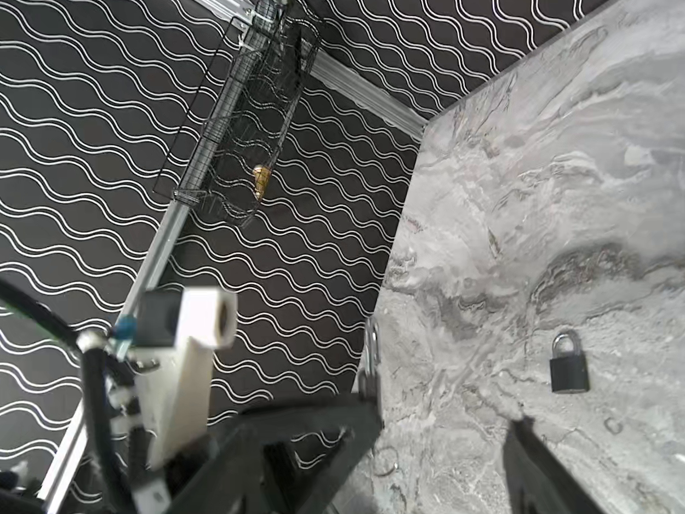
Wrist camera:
In which direction and by how much should the end effector translate sideways to align with the small black padlock in cm? A rough figure will do.
right 17 cm
How far back from the lens is the small black padlock in cm? A rough figure will do.
33 cm
